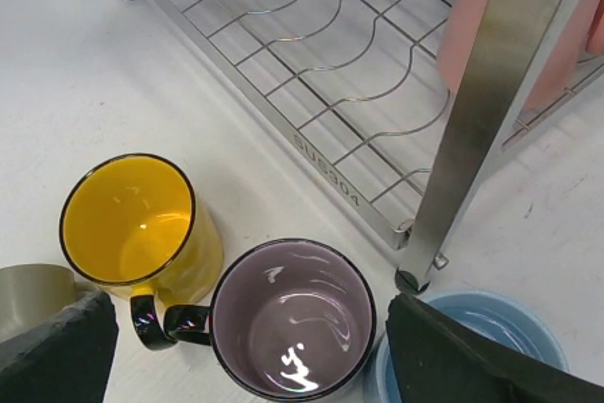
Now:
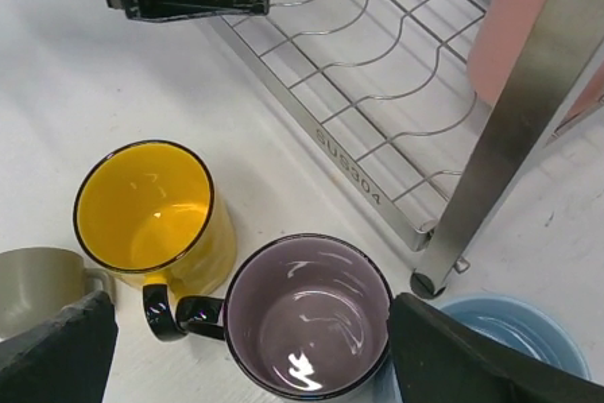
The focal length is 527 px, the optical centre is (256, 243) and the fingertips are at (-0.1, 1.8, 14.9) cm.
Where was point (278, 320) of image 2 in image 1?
[266, 323]
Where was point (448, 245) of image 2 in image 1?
[427, 242]
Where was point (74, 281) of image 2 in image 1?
[65, 295]
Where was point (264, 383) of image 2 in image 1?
[253, 388]
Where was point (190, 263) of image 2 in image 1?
[177, 272]
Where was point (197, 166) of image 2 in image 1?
[177, 177]
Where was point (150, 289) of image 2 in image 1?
[138, 300]
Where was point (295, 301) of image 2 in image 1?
[282, 304]
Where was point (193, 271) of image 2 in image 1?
[180, 280]
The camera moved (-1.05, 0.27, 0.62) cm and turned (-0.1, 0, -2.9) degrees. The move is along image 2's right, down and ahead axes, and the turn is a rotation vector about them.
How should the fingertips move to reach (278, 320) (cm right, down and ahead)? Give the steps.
In image 1: (266, 323)
Lens distortion: small
Corrected for the turn = (266, 323) rotated by (0.1, 0, 2.9) degrees = (262, 322)
Disparity in x = 262 − 278 = -16 px
Pixels from centre = 262 − 256 = 6 px
Depth = (focal length × move right − pixels from centre × move ahead) / disparity = (527 × (-1.05) − 6 × 0.62) / (-16) = (-553.35 − 3.72) / (-16) = -557.07 / (-16) = 34.8 cm
Right of the camera = (x − centre x) × depth / focal length = (278 − 256) × 34.8 / 527 = 1.5 cm
Down from the camera = (y − centre y) × depth / focal length = (320 − 243) × 34.8 / 527 = 5.1 cm
From the fingertips = (right, down, depth) − fingertips = (1.5, 5.1, 34.8) − (-0.1, 1.8, 14.9) = (1.6, 3.3, 19.9) cm
If I closed now, would that point be between the fingertips? no
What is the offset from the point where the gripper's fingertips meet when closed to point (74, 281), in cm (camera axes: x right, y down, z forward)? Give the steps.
In image 1: (65, 295)
Lens distortion: small, but the point shifts too little to triangulate reliably
Depth by eye ≈ 35.7 cm
Right of the camera = (x − centre x) × depth / focal length = (74 − 256) × 35.7 / 527 = -12.3 cm
Down from the camera = (y − centre y) × depth / focal length = (281 − 243) × 35.7 / 527 = 2.6 cm
From the fingertips = (right, down, depth) − fingertips = (-12.3, 2.6, 35.7) − (-0.1, 1.8, 14.9) = (-12.2, 0.8, 20.8) cm
If I closed now, would that point be between the fingertips? no
